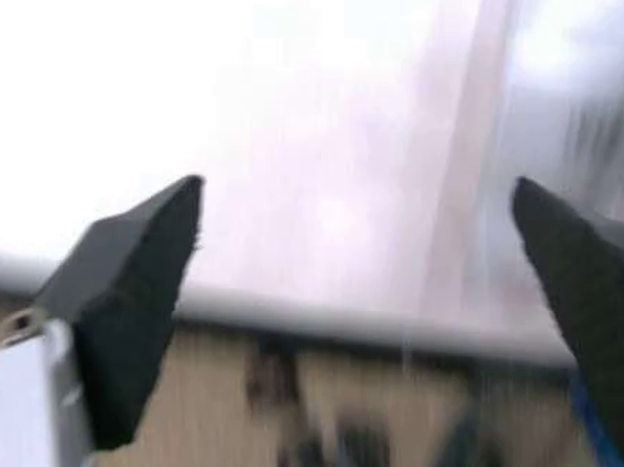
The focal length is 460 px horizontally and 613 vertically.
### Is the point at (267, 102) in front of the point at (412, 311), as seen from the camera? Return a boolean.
true

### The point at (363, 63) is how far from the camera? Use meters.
About 0.344 m from the camera.

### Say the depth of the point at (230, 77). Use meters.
0.348 m or so.

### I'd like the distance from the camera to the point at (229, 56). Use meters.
Estimated at 0.340 m.

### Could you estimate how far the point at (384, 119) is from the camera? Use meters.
0.366 m or so.

